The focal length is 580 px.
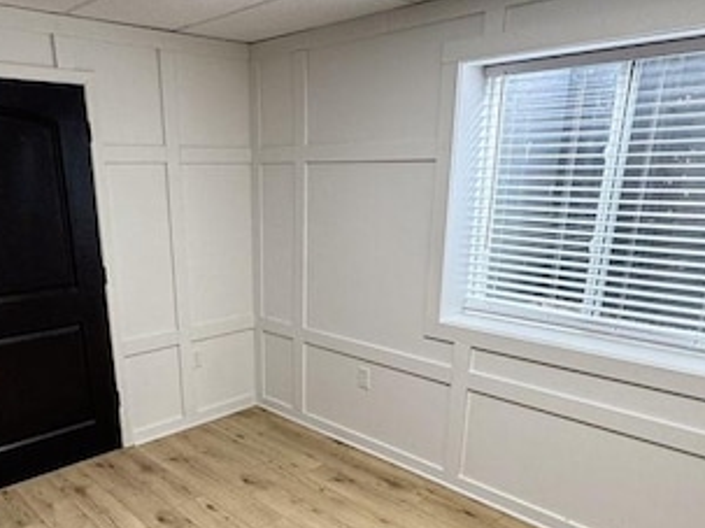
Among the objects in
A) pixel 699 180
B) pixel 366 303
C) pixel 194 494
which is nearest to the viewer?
pixel 699 180

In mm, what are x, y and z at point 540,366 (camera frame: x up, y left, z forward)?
(-479, -811, 2662)

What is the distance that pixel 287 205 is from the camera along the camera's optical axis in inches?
144

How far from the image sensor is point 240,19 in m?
3.11

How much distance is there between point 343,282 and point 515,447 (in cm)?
130

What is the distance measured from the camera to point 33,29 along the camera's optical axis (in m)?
2.83

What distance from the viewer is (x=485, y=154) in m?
2.94

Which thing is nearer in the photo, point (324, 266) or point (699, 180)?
point (699, 180)

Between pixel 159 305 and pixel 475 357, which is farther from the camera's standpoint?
pixel 159 305

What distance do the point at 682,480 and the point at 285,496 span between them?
1.74 meters

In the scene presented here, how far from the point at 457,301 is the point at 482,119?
33.1 inches

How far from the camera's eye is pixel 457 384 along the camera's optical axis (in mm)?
2943

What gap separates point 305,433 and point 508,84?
88.1 inches

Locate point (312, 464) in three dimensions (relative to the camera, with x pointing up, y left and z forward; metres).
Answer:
(-1.17, 0.24, 3.22)

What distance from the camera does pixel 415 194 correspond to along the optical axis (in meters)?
3.06

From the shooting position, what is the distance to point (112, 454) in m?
3.20

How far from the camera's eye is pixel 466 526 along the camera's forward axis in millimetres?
2670

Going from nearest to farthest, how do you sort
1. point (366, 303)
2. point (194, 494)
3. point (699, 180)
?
point (699, 180) < point (194, 494) < point (366, 303)

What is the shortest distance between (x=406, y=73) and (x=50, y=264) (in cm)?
201

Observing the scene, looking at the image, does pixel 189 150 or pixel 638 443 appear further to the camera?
pixel 189 150

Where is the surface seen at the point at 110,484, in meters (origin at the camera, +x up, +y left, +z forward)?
(-1.20, 1.32, 2.86)

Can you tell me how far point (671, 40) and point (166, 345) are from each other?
2814 millimetres

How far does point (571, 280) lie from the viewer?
2734 mm
